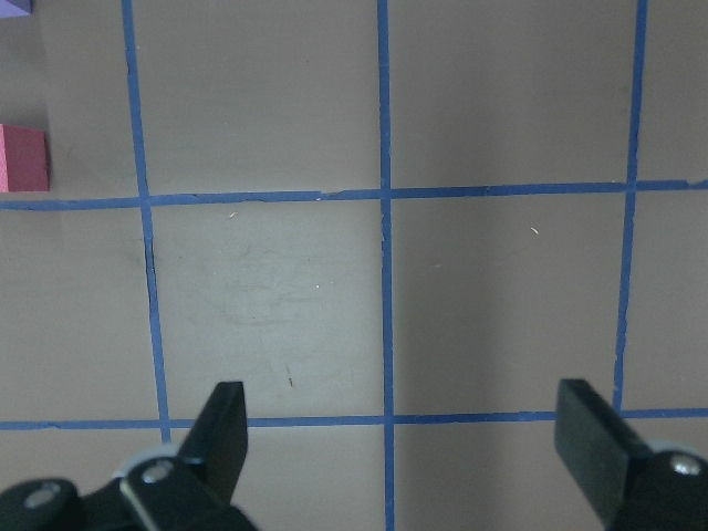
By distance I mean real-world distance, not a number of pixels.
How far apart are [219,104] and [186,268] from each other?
16.6 cm

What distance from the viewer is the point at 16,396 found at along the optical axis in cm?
55.2

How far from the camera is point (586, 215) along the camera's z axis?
1.670ft

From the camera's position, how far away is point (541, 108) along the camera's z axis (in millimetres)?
493

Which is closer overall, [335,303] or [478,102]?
[478,102]

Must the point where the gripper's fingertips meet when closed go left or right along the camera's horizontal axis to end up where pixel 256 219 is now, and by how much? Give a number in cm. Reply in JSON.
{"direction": "left", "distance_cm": 11.8}

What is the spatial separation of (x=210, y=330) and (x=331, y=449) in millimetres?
181

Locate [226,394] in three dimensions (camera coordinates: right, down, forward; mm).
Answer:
(-35, 33, 133)

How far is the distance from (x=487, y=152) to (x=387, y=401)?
27.3 cm

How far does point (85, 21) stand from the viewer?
0.49 metres

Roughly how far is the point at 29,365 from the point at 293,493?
31.3 centimetres

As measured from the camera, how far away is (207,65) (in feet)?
1.62

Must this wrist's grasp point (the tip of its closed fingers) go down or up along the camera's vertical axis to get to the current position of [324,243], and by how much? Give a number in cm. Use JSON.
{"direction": "up", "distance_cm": 5.9}

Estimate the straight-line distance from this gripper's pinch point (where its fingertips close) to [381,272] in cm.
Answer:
36.5

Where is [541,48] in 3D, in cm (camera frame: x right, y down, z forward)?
(16.7, -20.2, 48.4)

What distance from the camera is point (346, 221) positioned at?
1.689ft

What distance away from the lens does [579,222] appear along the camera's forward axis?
0.51 metres

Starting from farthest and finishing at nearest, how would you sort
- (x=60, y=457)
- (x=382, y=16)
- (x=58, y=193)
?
(x=60, y=457), (x=58, y=193), (x=382, y=16)

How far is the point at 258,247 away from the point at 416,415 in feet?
0.79

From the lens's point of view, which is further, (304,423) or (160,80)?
(304,423)

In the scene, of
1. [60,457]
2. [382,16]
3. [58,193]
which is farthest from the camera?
[60,457]

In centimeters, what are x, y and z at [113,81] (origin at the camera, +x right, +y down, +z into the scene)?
(-24.0, -17.5, 49.6)

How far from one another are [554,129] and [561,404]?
0.41 meters

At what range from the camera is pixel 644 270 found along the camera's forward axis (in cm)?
51.7

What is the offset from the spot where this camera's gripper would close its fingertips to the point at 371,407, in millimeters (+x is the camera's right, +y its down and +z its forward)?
(-3, 113, 388)

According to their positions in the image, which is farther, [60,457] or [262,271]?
[60,457]

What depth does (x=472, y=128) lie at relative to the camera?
19.59 inches
